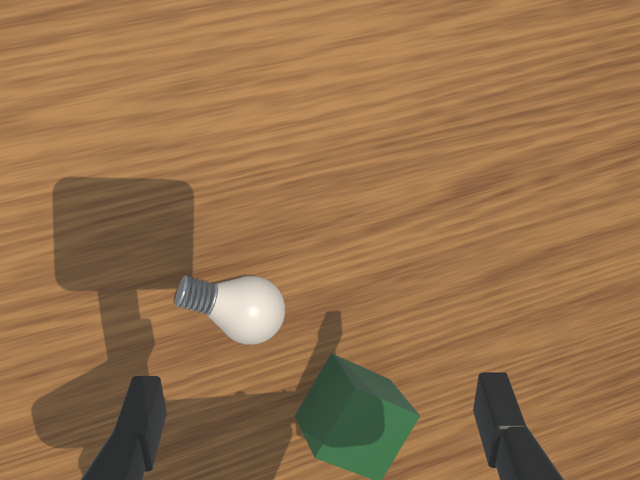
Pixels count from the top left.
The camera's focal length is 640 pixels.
Operator: Pixel 424,98 — depth?
A: 29 centimetres
B: 15 centimetres
Robot: A
Operator: Quick check: how far is the block seen at 356,419 from the bulb seen at 236,306?
A: 10 centimetres
B: 7 centimetres
Robot: B
Operator: Give the depth of the bulb seen at 236,306 relative to the camera.
A: 17 centimetres
B: 26 centimetres
Robot: B
Operator: From the camera, how far is pixel 115,363?
A: 28 centimetres
B: 50 centimetres
Robot: A
Operator: How far is the block seen at 356,419 from me, looking through this camera?
A: 275 centimetres
B: 60 centimetres
C: 28 centimetres
D: 128 centimetres
Robot: C
Operator: Let me know the depth of pixel 515,155.
A: 31 centimetres
B: 15 centimetres
C: 65 centimetres
D: 7 centimetres
Robot: A
Operator: what is distance of pixel 220,38 to the camera
A: 26 centimetres
B: 6 centimetres
C: 3 centimetres
D: 13 centimetres
Robot: A
